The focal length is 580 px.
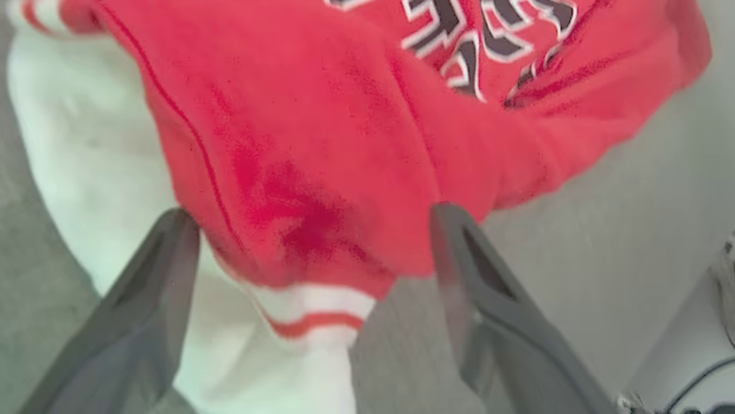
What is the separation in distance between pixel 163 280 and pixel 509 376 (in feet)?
0.162

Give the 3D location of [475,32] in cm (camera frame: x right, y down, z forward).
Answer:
(4.5, -7.3, 24.0)

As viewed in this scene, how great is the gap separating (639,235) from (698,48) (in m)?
0.131

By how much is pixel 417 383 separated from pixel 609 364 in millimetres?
111

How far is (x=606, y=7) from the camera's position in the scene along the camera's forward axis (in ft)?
0.987

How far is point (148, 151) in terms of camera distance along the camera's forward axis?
0.139 m

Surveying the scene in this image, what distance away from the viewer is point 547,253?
25.7 centimetres

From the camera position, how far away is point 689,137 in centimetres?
35.9

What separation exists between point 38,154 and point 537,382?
12.3cm

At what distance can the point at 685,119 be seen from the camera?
36.2 centimetres

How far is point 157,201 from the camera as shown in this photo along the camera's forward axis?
5.52 inches

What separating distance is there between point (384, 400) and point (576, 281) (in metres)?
0.115

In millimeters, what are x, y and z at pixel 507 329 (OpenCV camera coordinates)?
(19, 16, 83)

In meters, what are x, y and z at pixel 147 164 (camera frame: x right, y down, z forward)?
(-0.054, -0.010, 0.139)

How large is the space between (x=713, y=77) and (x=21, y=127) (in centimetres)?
41.9

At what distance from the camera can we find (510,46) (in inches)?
10.05

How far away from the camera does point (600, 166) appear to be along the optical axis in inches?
11.51

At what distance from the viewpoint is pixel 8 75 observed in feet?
0.456
